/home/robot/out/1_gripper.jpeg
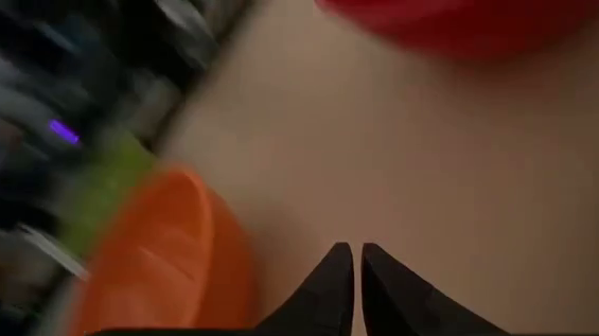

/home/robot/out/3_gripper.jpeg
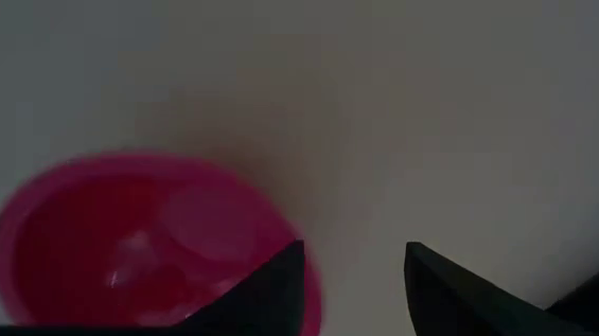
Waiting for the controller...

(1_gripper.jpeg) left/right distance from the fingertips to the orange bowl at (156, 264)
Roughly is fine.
Left: 210 mm
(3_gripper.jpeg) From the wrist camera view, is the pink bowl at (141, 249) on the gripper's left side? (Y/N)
Y
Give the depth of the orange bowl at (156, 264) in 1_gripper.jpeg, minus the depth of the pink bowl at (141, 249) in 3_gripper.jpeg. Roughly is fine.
259 mm
